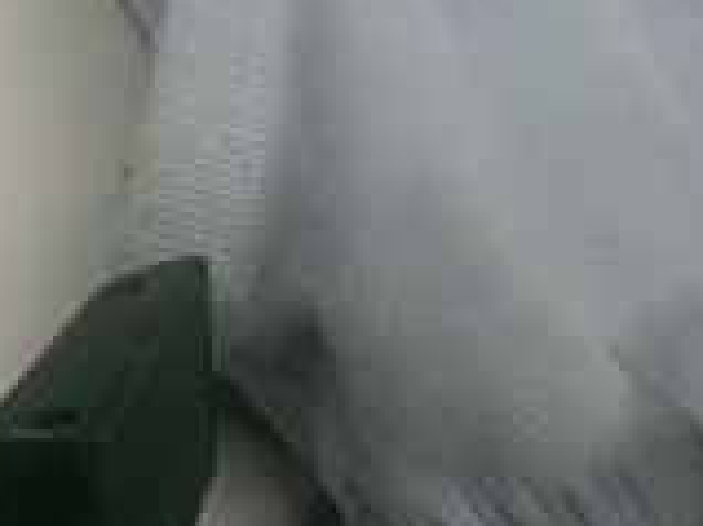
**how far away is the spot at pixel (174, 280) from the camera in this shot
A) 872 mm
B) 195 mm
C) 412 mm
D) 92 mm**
D) 92 mm

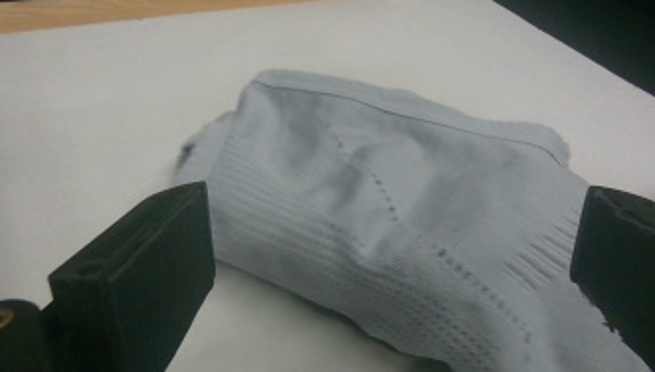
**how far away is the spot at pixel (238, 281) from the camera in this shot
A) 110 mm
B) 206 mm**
B) 206 mm

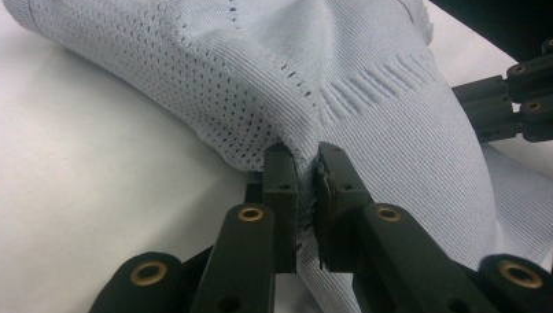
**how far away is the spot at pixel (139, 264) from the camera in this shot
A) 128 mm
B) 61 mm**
B) 61 mm

